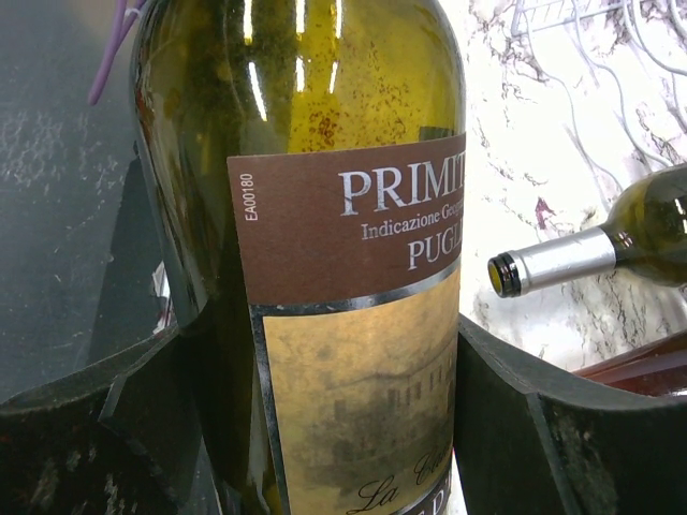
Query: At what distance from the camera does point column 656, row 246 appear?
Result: 241 millimetres
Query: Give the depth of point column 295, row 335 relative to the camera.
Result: 78 millimetres
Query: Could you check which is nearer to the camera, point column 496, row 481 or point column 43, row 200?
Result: Point column 496, row 481
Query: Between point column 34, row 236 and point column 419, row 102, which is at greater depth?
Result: Point column 34, row 236
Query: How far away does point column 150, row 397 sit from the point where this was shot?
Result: 92 millimetres
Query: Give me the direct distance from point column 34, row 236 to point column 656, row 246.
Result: 483 millimetres
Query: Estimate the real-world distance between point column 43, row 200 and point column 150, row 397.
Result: 395 millimetres
